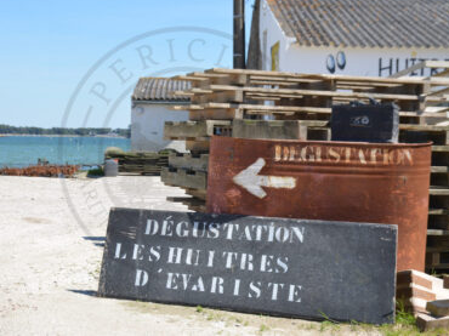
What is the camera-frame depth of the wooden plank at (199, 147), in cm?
614.1
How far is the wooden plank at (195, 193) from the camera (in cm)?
629.1
